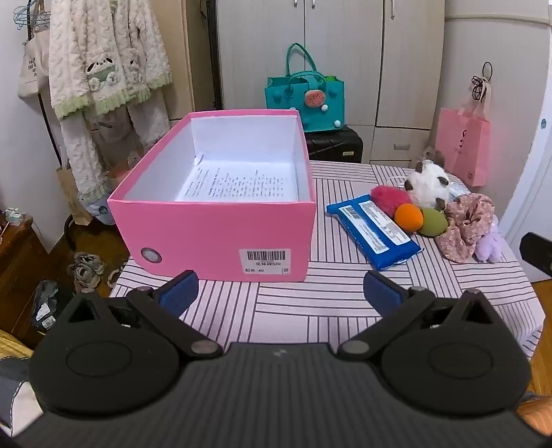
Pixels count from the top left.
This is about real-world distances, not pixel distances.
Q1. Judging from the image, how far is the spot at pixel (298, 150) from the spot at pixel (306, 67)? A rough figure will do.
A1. 764 mm

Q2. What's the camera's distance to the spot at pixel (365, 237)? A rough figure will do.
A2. 313 mm

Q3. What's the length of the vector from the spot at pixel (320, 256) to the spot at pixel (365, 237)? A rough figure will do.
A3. 63 mm

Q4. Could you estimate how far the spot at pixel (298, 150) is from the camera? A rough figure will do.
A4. 384 mm

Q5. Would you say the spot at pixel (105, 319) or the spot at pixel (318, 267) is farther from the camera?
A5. the spot at pixel (318, 267)

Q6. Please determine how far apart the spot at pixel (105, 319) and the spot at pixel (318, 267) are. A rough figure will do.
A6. 257 mm

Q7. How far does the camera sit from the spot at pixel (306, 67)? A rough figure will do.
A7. 946 mm

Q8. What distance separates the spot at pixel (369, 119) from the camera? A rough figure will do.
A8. 1104 mm

